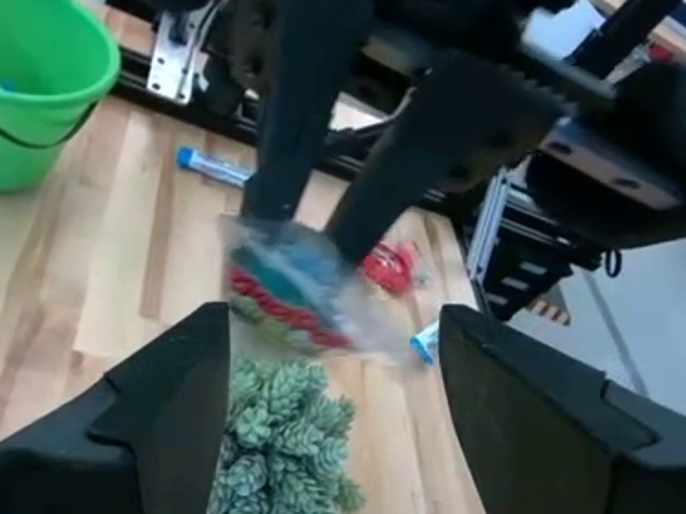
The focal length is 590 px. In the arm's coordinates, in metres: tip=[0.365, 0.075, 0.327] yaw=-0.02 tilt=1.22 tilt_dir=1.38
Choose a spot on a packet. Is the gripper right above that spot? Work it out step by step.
Packet: pixel (288, 284)
Spot straight below the gripper: below the picture
Offset right in the picture ≈ -0.006 m
Offset up in the picture ≈ 0.017 m
Picture right, in the arm's axes = (cos(yaw), sin(yaw)) = (cos(-0.02), sin(-0.02)) = (1.000, -0.020)
Picture up, in the arm's axes = (-sin(yaw), cos(yaw)) = (0.020, 1.000)
Move = offset right * picture right + offset up * picture up = -0.006 * (1.000, -0.020) + 0.017 * (0.020, 1.000) = (-0.006, 0.017) m
Goal = tip + move = (0.365, 0.075) + (-0.006, 0.017) = (0.359, 0.092) m
Length of the move = sqrt((-0.006)^2 + 0.017^2) = 0.018 m
Lined up (within 0.02 m)? 0.018 < 0.02, so yes
